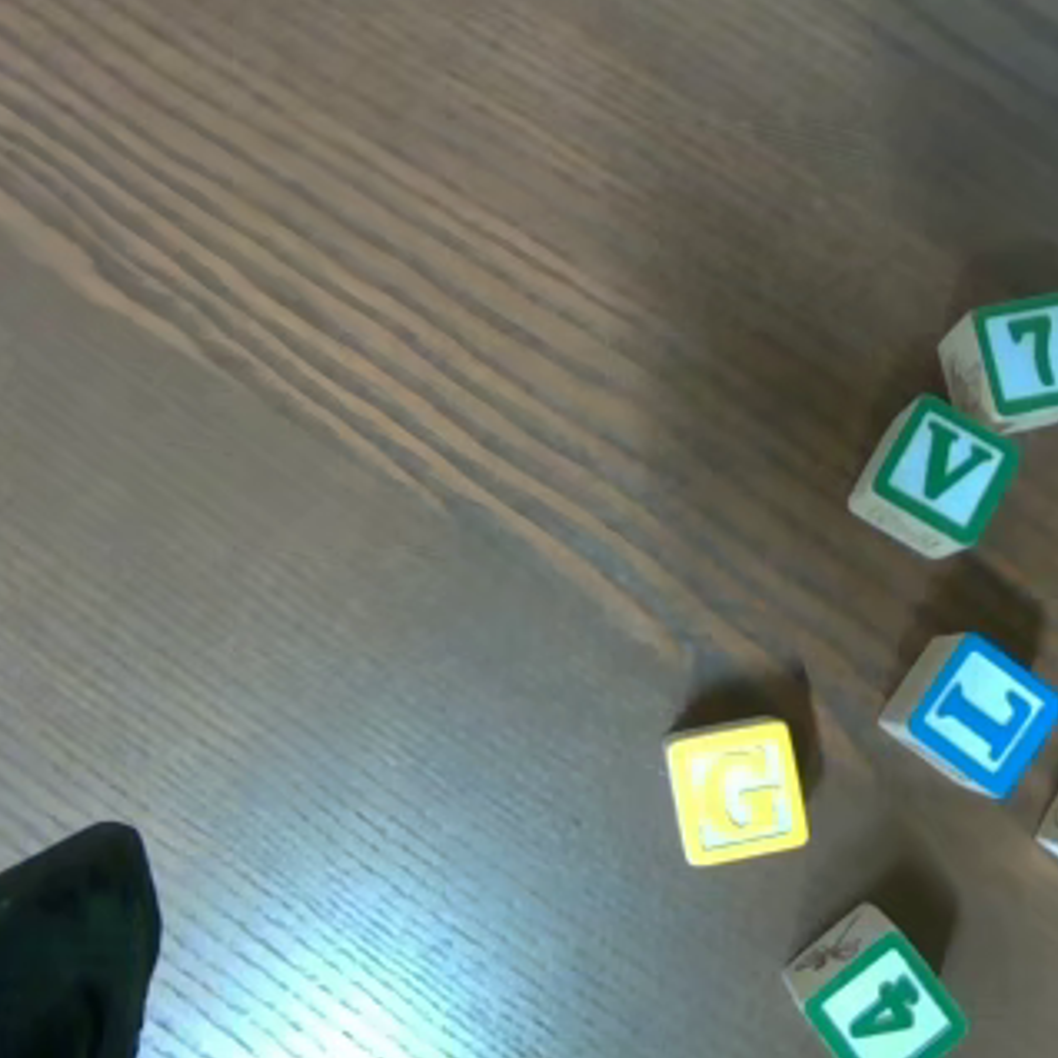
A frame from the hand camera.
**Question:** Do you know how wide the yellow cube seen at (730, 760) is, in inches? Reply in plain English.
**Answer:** About 1.2 in.

